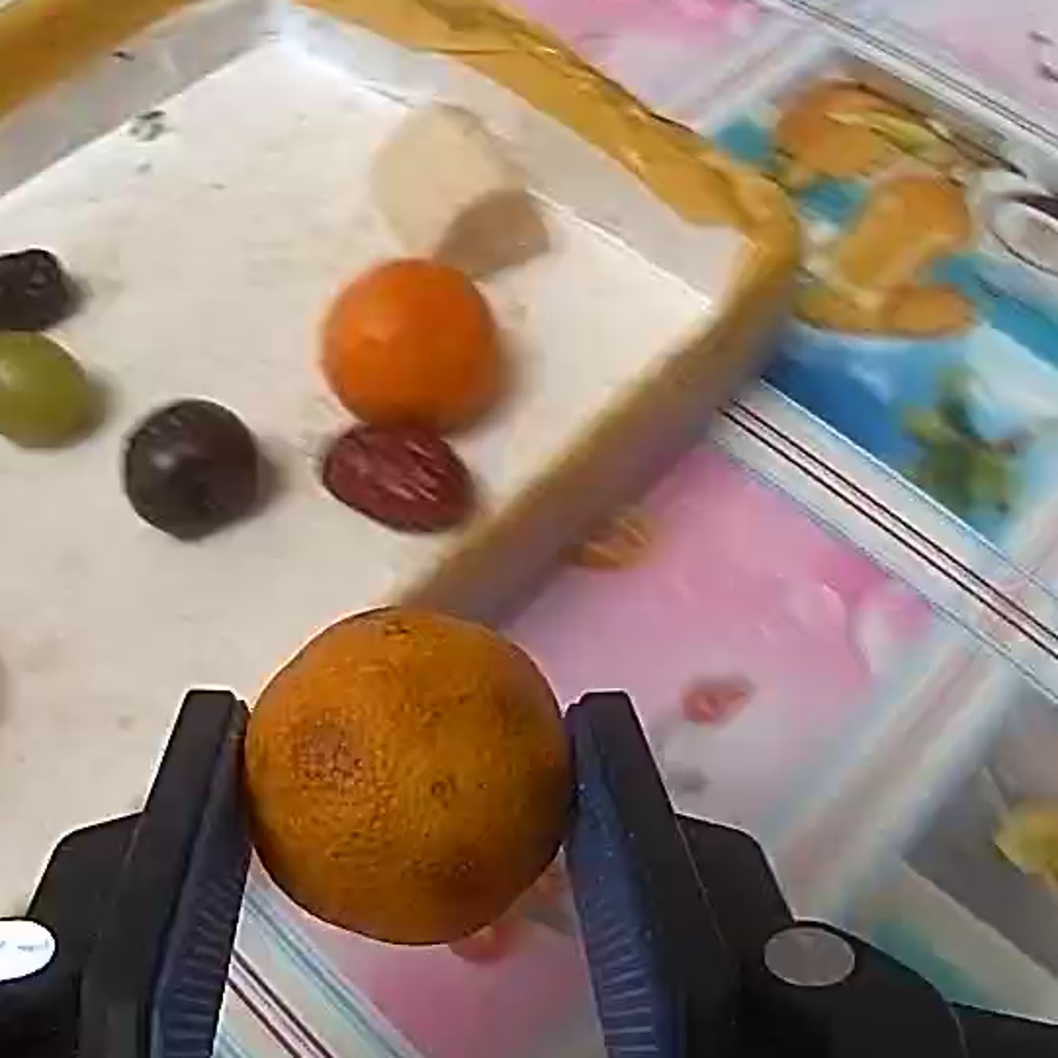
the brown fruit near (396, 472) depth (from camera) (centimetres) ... 22.8
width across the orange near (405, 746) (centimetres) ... 3.0
